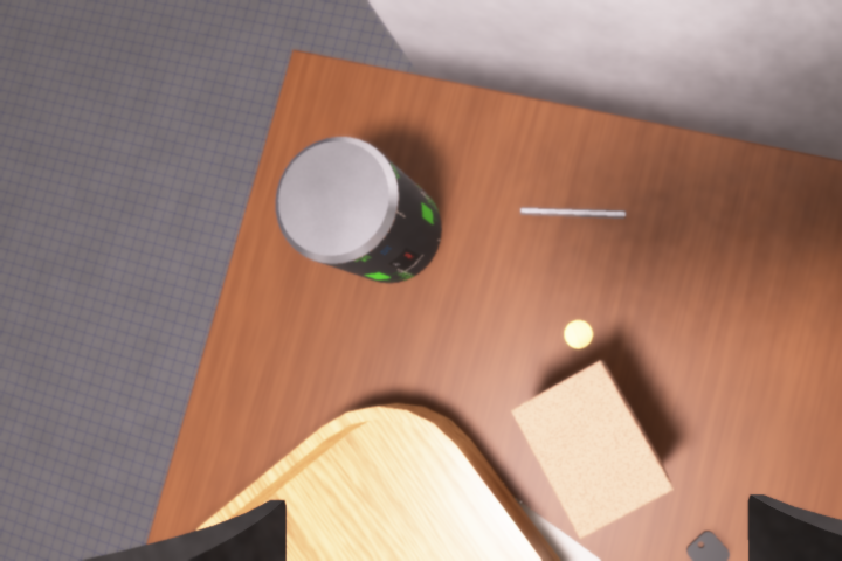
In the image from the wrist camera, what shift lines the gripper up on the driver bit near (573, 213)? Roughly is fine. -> Right by 59 millimetres and up by 101 millimetres
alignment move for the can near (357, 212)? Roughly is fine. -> Left by 74 millimetres and up by 93 millimetres
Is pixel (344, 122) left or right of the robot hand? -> Left
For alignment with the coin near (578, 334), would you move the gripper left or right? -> Right
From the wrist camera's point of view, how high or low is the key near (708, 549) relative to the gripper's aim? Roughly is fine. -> Down by 114 millimetres
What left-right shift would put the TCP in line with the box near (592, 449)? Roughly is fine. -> Right by 54 millimetres
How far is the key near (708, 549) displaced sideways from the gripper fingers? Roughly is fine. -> Right by 138 millimetres
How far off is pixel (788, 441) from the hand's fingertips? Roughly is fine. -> 355 millimetres
